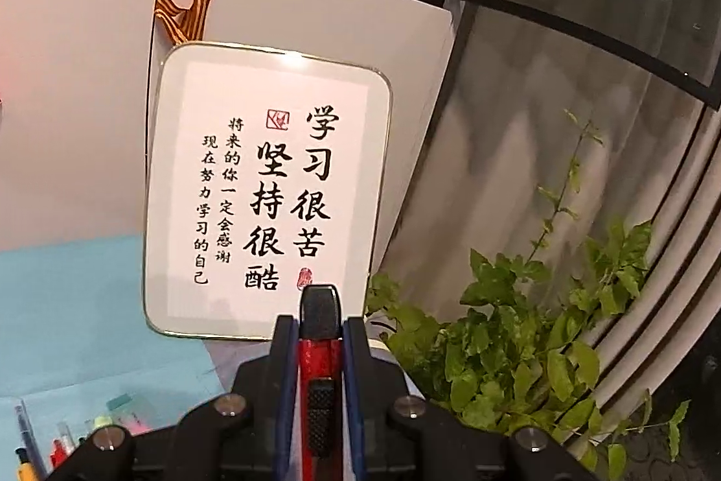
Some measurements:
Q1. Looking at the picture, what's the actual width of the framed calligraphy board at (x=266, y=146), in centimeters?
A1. ~19.0 centimeters

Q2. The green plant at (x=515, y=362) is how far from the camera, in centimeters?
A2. ~54.4 centimeters

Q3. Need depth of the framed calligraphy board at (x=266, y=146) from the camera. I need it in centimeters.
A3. ~30.6 centimeters

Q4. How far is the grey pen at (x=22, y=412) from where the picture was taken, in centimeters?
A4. ~20.8 centimeters

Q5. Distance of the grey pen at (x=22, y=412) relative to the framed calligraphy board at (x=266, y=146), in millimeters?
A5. ~288 millimeters

